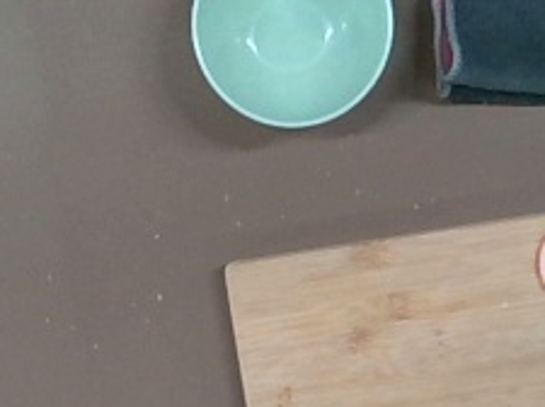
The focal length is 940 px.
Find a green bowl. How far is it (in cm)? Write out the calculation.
Position in the image: (294, 10)
Edge pixels: (192, 24), (391, 24)
Span in pixels = 391 - 192 = 199 px
Physical span ≈ 11.9 cm
Distance = focal length * physical span / span in pixels = 940 * 11.9 / 199 = 56.2 cm
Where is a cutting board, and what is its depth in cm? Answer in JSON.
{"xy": [422, 393], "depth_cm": 63.1}
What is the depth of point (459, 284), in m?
0.620
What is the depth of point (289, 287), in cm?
62.0
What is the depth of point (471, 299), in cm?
62.1
